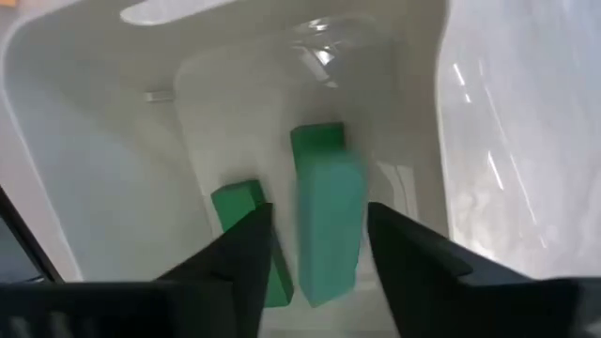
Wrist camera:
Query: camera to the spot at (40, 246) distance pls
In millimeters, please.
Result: 250 millimeters
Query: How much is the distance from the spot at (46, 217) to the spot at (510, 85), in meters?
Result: 0.321 meters
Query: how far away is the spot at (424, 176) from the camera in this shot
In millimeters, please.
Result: 154 millimeters
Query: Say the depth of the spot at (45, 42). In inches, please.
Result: 3.9 inches
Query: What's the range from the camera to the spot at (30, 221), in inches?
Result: 9.6 inches
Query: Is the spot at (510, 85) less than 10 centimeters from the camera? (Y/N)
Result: N
